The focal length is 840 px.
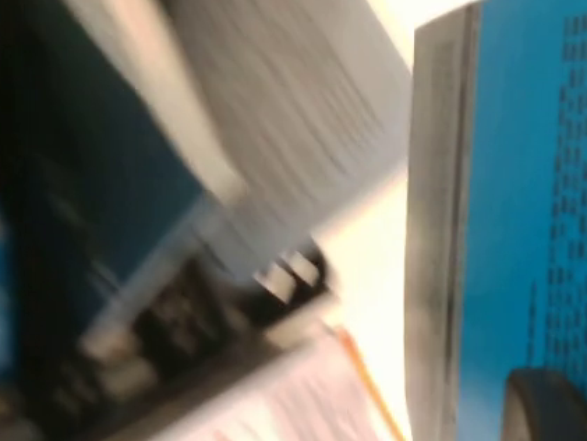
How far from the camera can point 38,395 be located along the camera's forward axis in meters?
0.44

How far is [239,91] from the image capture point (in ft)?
1.55

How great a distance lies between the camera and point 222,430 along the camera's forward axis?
19.39 inches

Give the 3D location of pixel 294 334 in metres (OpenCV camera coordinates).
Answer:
(0.001, 0.073, 0.540)

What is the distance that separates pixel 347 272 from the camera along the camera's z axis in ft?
2.27

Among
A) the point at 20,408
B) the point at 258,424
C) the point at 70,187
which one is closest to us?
the point at 70,187

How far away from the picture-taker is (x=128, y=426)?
0.46 m

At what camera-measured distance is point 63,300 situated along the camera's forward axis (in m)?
0.43

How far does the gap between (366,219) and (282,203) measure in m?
0.25

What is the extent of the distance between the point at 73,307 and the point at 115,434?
7.8 cm

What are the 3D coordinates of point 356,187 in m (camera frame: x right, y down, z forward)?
(0.033, -0.017, 0.441)

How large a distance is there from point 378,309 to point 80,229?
13.97 inches

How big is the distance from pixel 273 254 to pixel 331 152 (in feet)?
0.31

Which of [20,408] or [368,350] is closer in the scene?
[20,408]

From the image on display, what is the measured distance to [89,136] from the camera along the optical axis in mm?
341

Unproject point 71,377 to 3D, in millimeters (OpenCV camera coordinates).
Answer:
(-119, 84, 456)

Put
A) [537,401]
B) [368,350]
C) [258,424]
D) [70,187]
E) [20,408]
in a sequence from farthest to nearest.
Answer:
[368,350] → [258,424] → [20,408] → [70,187] → [537,401]

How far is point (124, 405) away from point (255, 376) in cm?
8.6

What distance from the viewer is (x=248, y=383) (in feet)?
1.68

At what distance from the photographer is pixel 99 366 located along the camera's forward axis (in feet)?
1.53

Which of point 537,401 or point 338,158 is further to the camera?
point 338,158

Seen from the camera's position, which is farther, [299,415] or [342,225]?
[342,225]

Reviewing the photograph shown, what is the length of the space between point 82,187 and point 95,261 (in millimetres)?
37
